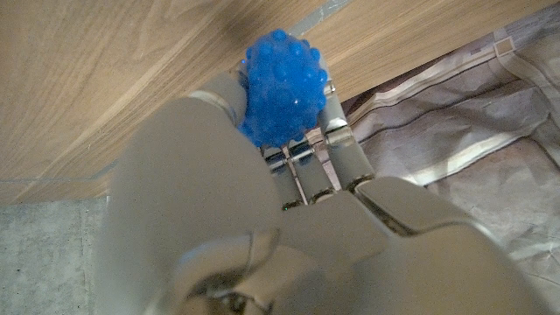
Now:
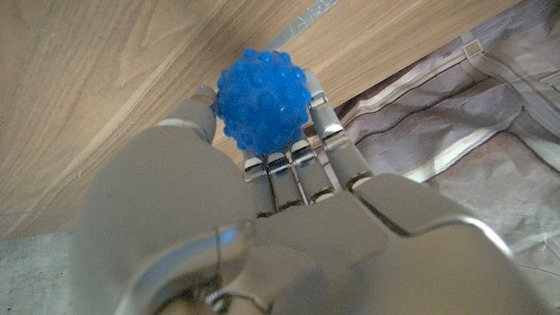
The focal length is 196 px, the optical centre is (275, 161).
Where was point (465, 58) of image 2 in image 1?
[495, 56]
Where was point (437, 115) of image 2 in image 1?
[456, 114]
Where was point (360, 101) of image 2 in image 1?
[377, 94]
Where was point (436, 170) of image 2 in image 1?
[448, 171]
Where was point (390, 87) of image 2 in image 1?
[410, 81]
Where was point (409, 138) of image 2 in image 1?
[424, 136]
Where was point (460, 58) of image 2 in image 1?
[489, 56]
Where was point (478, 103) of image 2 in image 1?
[502, 106]
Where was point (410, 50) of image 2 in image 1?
[438, 43]
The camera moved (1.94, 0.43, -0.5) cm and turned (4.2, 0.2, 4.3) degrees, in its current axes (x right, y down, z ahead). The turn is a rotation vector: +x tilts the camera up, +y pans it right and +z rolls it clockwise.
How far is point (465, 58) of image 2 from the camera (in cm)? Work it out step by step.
Match in image 1: (495, 56)
Lens distortion: small, but non-square pixels can throw off triangulation
Depth by eye ≈ 36.9 cm
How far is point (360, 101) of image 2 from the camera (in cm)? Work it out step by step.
Match in image 1: (377, 94)
Lens distortion: small
Without the rotation = (377, 94) rotated by (-4.2, -0.2, -4.3) degrees = (369, 103)
Disparity in x = 369 - 360 = 9 px, too small to triangulate
Depth by eye ≈ 45.2 cm
